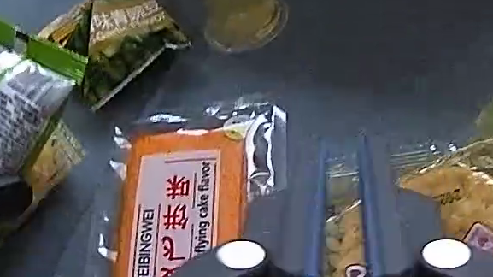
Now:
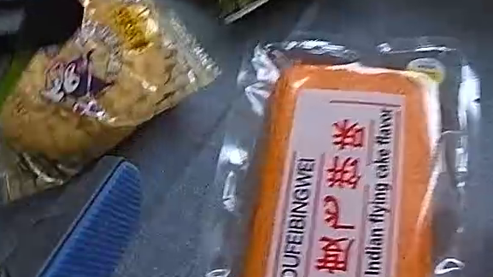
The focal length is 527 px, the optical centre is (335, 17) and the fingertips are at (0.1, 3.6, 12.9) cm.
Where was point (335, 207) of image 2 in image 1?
[170, 244]
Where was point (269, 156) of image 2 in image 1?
[124, 211]
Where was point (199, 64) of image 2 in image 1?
[72, 148]
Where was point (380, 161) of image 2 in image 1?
[202, 204]
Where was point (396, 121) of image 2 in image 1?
[214, 171]
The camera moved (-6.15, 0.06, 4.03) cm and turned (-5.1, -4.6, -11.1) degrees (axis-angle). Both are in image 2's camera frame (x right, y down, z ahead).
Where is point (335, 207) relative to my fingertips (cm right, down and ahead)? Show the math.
Match in image 1: (170, 244)
Lens distortion: too large to triangulate
Estimated depth ≈ 15.0 cm
Right of the camera ≈ 0.0 cm
Down from the camera ≈ 5.7 cm
From the fingertips = (right, down, depth) − fingertips = (0.0, 5.7, 15.0) − (0.1, 3.6, 12.9) = (-0.1, 2.1, 2.1) cm
Would the fingertips close on that exact spot? no
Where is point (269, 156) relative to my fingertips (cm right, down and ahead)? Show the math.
Match in image 1: (124, 211)
Lens distortion: too large to triangulate
Estimated depth ≈ 16.5 cm
Right of the camera ≈ -2.1 cm
Down from the camera ≈ 4.5 cm
From the fingertips = (right, down, depth) − fingertips = (-2.1, 4.5, 16.5) − (0.1, 3.6, 12.9) = (-2.2, 0.9, 3.6) cm
Would the fingertips close on that exact spot? no
